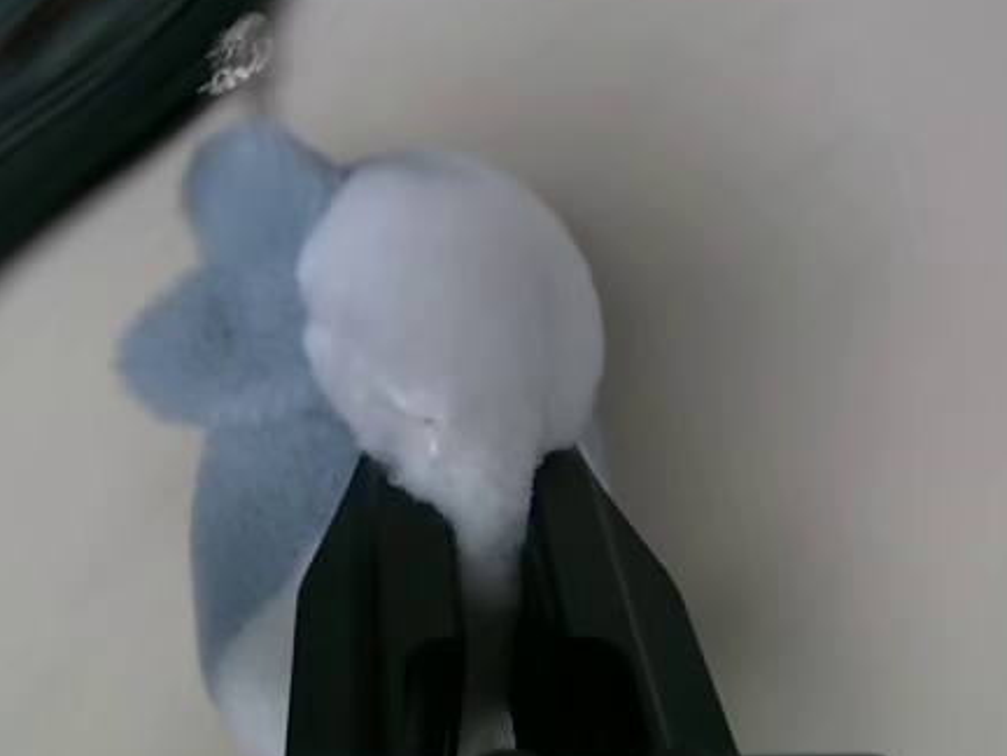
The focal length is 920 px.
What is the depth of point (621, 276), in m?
0.191
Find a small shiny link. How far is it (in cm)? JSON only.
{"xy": [238, 50], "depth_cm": 18.2}
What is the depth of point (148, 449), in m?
0.187
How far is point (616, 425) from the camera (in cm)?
19.2
